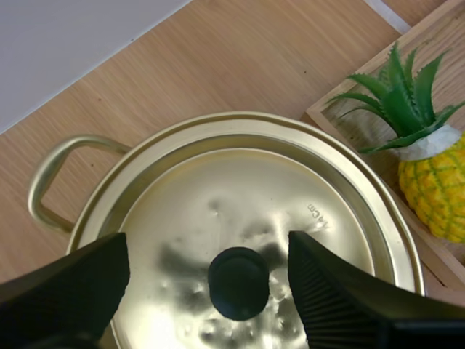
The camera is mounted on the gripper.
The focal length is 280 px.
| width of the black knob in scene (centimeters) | 2.4 |
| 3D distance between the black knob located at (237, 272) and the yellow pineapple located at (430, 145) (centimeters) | 13.3 |
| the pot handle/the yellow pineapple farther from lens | yellow pineapple |
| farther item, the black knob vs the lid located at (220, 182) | lid |
